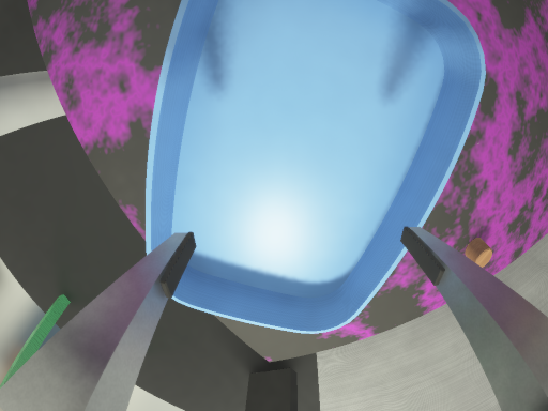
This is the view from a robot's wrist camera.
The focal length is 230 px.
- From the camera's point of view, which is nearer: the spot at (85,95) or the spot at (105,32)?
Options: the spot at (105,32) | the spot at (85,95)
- the spot at (105,32)
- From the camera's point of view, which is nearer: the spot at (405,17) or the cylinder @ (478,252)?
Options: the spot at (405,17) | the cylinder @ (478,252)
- the spot at (405,17)
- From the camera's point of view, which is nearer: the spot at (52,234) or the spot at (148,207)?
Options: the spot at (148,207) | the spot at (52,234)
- the spot at (148,207)
